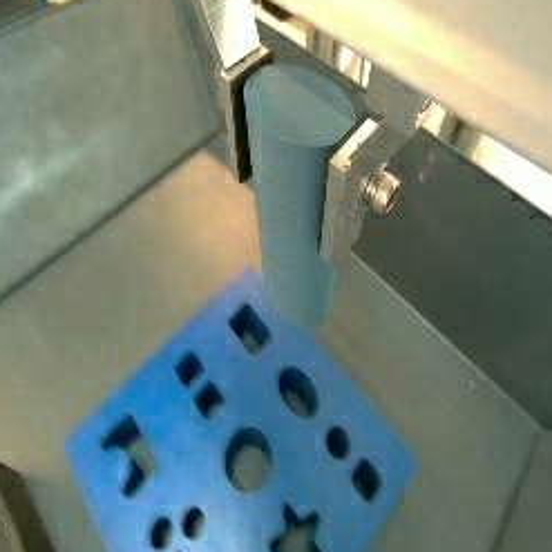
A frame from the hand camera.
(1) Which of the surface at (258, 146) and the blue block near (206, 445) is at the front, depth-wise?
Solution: the surface at (258, 146)
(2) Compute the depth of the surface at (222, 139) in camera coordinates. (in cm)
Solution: roughly 59.1 cm
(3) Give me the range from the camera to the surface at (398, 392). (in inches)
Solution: roughly 15.8 in
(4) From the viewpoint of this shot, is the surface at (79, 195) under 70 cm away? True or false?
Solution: true
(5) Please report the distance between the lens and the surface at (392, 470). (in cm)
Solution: roughly 31.6 cm
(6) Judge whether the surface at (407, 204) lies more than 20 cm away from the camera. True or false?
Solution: true
